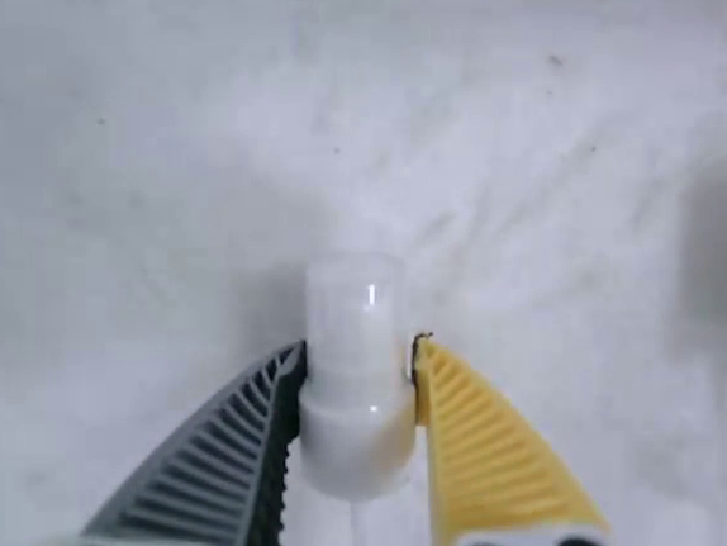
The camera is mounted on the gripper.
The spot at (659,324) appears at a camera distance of 14 cm.
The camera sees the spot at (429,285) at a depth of 14 cm.
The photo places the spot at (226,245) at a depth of 13 cm.
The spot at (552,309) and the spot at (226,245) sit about 8 cm from each other.
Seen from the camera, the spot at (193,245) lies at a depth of 13 cm.
